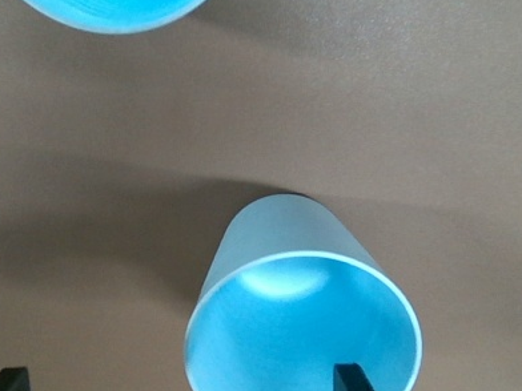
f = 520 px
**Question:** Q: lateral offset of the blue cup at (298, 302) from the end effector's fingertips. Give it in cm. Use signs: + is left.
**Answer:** -5.0

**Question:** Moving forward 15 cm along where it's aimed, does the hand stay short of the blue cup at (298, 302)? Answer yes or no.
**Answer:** No.

